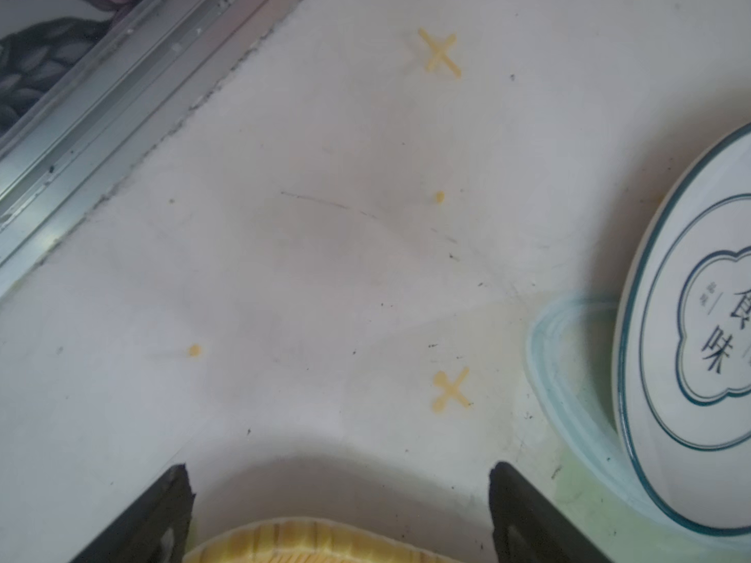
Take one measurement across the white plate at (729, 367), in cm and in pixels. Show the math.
True span: about 18.8 cm
Edges: (729, 135), (729, 534)
Span in the image = 534 - 135 = 399 px
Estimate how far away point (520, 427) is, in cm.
17.1
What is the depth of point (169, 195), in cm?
12.5
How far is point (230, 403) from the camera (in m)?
0.138
